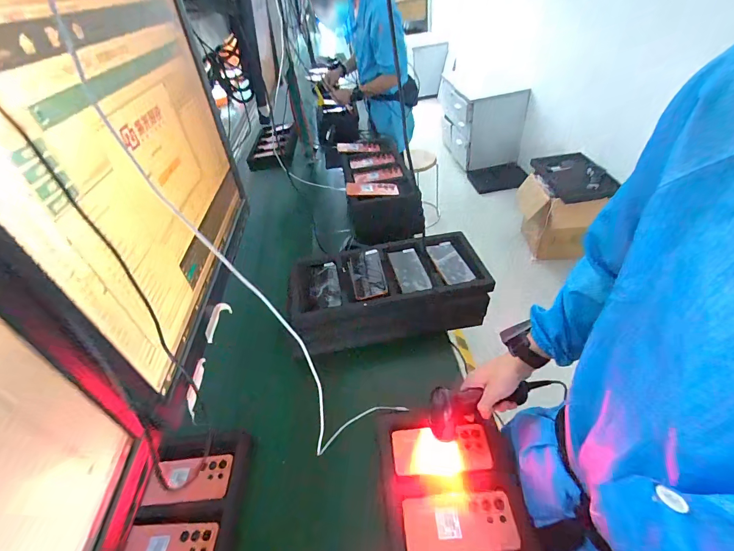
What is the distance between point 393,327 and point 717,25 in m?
1.487

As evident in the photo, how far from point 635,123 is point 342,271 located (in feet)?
4.500

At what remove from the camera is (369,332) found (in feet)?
2.945

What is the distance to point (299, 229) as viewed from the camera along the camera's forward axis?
1.194 metres

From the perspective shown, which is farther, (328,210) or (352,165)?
(352,165)

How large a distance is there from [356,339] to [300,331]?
148 millimetres

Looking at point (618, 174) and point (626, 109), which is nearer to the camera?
point (626, 109)

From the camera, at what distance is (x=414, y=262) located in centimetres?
92.5

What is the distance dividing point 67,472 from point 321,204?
3.356 ft

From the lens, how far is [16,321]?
0.175m

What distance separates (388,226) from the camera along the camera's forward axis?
1.230 meters

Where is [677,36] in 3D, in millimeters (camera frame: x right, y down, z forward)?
(1022, -784, 1116)

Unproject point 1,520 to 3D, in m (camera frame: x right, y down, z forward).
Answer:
(-0.176, 0.117, 0.163)

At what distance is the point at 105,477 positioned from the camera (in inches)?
8.99

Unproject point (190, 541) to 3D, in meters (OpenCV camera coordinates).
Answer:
(-0.311, 0.468, 0.599)

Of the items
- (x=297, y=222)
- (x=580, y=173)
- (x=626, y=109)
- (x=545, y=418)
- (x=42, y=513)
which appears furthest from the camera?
(x=580, y=173)

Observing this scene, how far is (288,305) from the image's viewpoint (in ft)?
2.757

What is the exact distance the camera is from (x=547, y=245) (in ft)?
6.215

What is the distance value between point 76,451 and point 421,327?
2.514 feet

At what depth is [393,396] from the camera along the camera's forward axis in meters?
0.967

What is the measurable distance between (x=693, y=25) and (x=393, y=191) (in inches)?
43.35

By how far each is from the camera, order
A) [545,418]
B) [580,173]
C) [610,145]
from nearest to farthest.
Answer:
[545,418], [610,145], [580,173]

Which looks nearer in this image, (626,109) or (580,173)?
(626,109)
